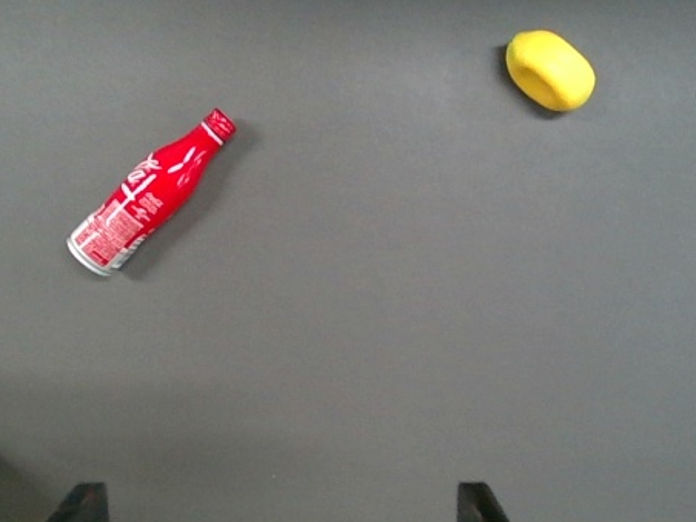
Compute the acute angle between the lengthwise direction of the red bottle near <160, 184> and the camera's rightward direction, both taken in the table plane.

about 43 deg

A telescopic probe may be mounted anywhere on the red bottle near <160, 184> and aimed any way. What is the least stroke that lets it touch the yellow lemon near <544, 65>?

about 25.3 centimeters

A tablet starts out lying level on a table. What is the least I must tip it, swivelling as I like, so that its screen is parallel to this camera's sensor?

about 5 deg

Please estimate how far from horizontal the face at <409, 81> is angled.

about 0 deg

